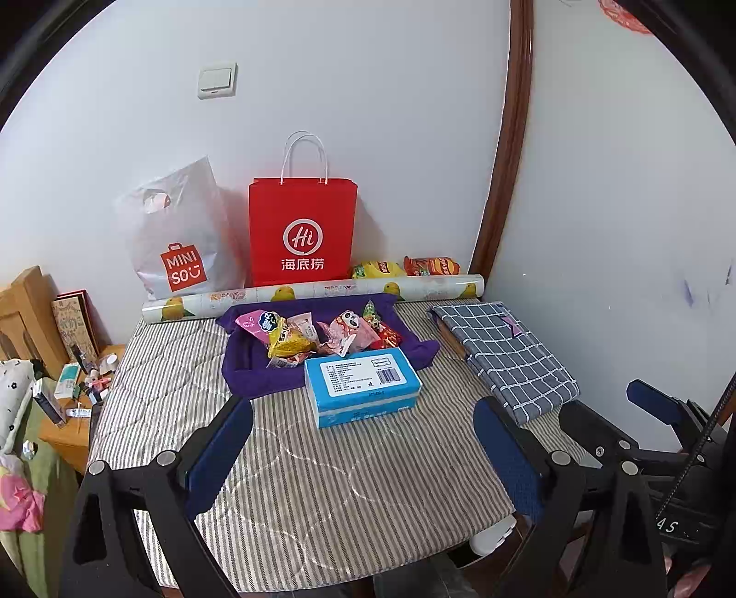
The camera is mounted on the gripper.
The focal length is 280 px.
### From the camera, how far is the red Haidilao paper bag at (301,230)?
Around 56.8 cm.

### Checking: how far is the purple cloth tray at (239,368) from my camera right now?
Around 41.7 cm.

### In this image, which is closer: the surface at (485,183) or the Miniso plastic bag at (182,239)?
The Miniso plastic bag at (182,239).

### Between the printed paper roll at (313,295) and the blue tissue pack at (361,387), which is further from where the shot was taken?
The printed paper roll.

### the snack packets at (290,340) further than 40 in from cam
No.

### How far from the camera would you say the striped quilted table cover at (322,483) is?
Around 30.9 cm.

